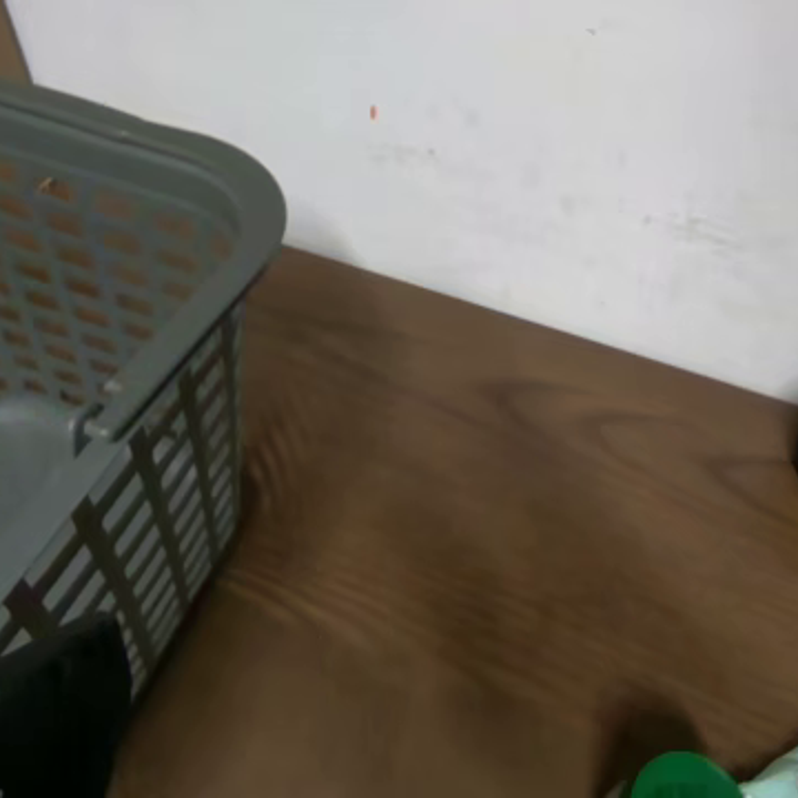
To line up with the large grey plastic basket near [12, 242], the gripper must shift left.
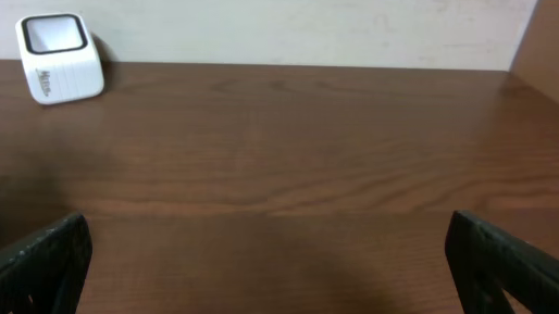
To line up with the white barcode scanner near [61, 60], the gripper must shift left.
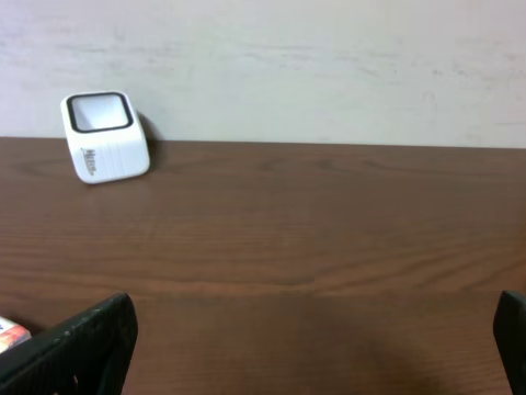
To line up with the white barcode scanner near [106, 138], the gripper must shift left.
